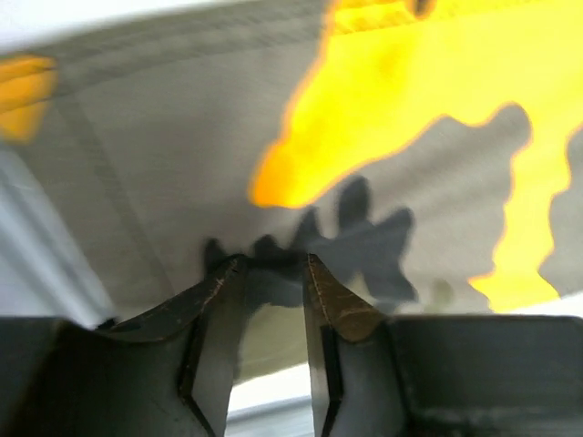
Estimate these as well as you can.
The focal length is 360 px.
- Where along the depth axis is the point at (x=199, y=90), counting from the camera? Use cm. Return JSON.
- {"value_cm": 10.3}
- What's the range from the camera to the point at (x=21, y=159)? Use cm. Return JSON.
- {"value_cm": 10.6}
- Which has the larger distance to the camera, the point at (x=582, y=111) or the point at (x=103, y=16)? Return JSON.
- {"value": "point at (x=582, y=111)"}
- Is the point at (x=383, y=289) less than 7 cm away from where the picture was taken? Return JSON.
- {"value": false}
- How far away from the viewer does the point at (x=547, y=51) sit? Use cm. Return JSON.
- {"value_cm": 11.2}
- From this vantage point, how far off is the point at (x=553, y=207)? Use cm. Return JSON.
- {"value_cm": 15.2}
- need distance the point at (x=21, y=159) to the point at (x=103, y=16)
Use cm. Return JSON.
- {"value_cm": 5.0}
